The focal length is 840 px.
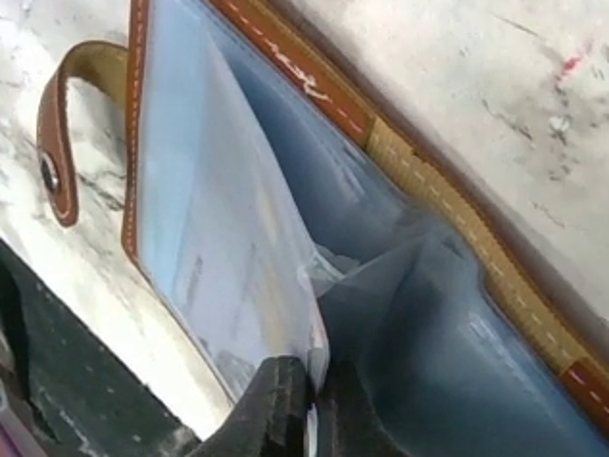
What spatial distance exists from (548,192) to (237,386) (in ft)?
0.34

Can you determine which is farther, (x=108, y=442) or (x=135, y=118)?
(x=108, y=442)

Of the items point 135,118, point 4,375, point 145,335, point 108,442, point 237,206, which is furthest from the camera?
point 4,375

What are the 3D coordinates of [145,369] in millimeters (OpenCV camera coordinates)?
(-48, 43, 256)

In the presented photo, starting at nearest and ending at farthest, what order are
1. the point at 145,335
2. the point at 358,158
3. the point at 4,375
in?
the point at 358,158 < the point at 145,335 < the point at 4,375

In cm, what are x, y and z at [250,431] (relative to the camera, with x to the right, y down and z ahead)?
(-0.7, 2.6, 10.5)

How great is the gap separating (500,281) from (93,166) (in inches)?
5.43

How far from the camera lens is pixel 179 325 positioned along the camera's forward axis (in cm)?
21.1

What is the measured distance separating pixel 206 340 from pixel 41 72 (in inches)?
3.40

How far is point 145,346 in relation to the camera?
24.8 cm

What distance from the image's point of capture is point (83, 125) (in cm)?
21.8

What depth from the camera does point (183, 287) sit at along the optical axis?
0.20m

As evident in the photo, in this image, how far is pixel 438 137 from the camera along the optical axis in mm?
118

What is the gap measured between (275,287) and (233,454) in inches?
2.40

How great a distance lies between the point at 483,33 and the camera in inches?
4.13

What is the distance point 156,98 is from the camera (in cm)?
16.9

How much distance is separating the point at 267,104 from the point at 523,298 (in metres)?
0.05

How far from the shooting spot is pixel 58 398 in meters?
0.34

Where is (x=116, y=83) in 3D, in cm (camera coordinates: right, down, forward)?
(-4.2, -3.2, 19.0)

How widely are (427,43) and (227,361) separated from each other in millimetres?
101

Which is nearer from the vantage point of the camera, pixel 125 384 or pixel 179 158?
pixel 179 158

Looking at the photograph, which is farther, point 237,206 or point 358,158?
point 237,206

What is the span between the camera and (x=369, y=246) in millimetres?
129
